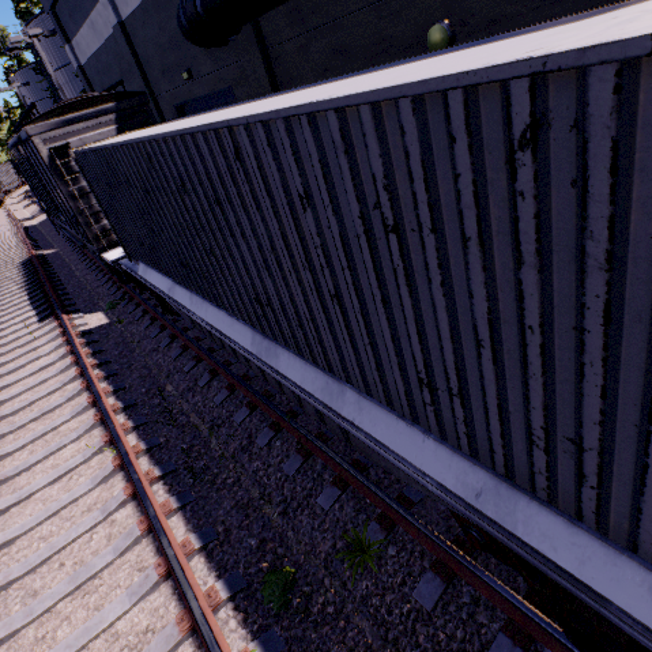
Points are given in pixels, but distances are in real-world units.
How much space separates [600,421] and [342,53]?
8684 mm

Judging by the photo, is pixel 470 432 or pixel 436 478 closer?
pixel 470 432

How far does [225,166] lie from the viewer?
3.77 metres

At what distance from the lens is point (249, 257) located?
443cm

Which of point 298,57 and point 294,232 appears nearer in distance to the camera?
point 294,232

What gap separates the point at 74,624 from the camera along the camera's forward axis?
16.0 ft

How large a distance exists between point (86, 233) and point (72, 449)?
678cm

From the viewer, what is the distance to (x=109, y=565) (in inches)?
212

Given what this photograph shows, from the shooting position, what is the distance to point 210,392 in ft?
25.8

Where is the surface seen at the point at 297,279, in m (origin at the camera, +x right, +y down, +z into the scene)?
(-0.24, -0.41, 3.81)

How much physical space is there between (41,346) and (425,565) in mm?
11460

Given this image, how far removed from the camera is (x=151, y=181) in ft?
19.1

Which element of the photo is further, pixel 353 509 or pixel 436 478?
pixel 353 509

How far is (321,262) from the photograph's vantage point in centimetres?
329

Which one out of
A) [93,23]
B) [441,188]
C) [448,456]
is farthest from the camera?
[93,23]

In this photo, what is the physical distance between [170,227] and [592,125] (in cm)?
589

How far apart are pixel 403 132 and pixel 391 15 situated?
22.0ft

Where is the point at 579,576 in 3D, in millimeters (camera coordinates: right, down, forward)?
(1425, 1403, 2427)

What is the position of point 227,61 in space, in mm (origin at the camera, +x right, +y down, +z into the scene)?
(-2641, -7182, 11741)

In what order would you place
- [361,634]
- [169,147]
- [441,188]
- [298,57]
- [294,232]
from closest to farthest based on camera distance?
1. [441,188]
2. [294,232]
3. [361,634]
4. [169,147]
5. [298,57]

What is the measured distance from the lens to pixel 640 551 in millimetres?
2210

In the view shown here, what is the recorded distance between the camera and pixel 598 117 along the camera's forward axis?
1347 mm

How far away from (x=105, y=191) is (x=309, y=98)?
7489mm
